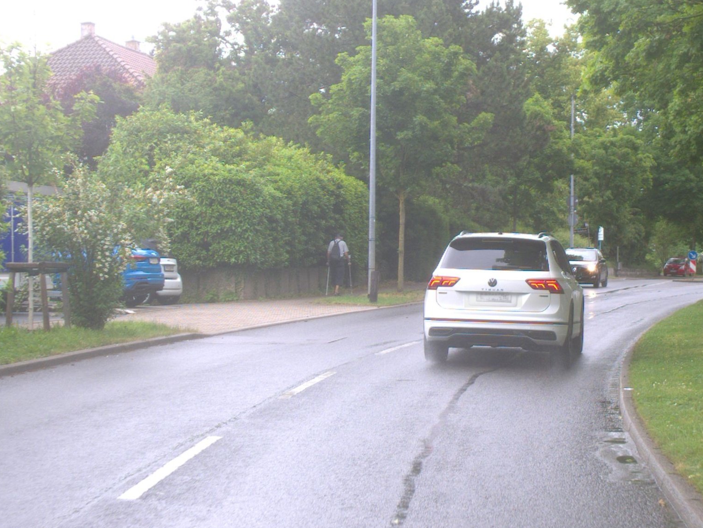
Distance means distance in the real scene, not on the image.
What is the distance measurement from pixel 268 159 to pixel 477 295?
72.8 ft

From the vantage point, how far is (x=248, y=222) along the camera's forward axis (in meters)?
37.2

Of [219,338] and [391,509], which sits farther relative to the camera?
[219,338]

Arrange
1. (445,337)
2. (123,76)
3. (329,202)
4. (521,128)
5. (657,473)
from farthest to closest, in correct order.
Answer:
(123,76) > (521,128) > (329,202) > (445,337) > (657,473)

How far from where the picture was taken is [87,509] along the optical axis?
29.1 ft

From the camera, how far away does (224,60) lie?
177 ft

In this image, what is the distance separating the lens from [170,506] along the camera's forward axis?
8.95 meters

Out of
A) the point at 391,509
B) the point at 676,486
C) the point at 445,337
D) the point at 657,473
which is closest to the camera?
the point at 391,509

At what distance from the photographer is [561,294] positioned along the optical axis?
60.8 feet

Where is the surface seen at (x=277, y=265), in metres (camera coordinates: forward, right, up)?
(38.52, -1.79, -0.04)

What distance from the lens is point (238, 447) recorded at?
11469mm

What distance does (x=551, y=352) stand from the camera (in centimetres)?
1899

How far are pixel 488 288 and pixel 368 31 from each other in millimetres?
31912

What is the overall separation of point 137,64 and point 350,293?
27104 millimetres

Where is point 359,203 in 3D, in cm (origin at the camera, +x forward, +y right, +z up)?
(4470, 23, 169)

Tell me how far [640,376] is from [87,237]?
26.2 ft

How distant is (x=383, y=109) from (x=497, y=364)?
2259 centimetres

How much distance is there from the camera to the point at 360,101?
41795 millimetres

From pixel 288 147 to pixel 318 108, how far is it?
17.7ft

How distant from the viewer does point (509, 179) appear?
58746 mm

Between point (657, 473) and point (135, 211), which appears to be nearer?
point (657, 473)

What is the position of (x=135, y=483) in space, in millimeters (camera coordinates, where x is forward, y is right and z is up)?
(9671, -1316, -1323)

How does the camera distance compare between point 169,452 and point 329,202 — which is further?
point 329,202
